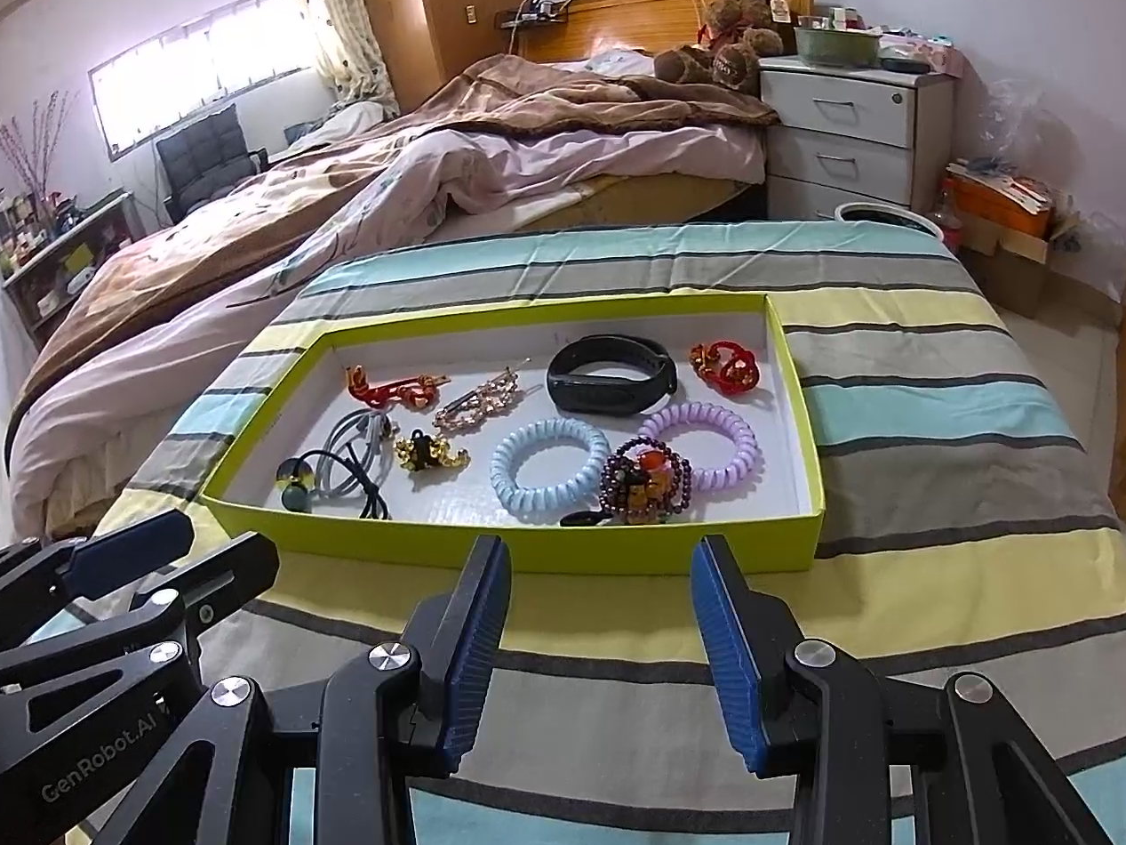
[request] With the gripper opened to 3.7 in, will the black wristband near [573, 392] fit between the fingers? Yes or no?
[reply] Yes
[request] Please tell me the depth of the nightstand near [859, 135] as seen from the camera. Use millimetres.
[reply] 1005 mm
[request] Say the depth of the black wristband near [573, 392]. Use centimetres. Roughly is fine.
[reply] 27 cm
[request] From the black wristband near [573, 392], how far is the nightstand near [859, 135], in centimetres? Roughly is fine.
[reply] 113 cm
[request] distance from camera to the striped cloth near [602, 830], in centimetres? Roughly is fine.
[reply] 13 cm
